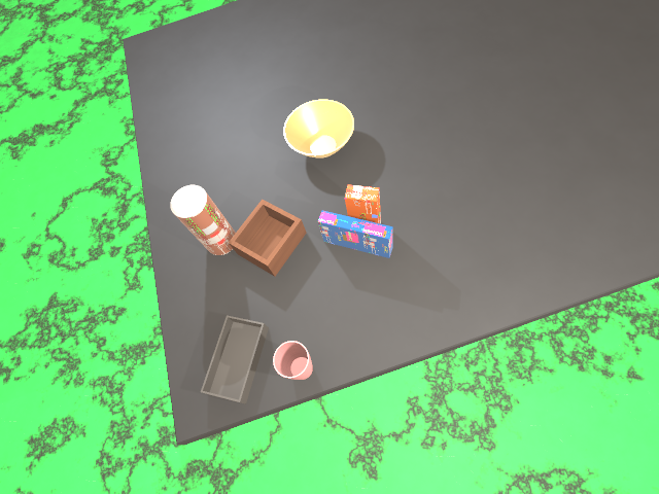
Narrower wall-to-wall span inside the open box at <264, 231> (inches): 2.5
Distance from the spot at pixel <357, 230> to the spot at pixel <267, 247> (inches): 6.4
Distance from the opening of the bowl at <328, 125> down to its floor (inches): 2.0
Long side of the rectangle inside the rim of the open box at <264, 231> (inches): 2.9
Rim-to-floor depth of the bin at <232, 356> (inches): 0.9
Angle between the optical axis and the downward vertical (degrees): 26
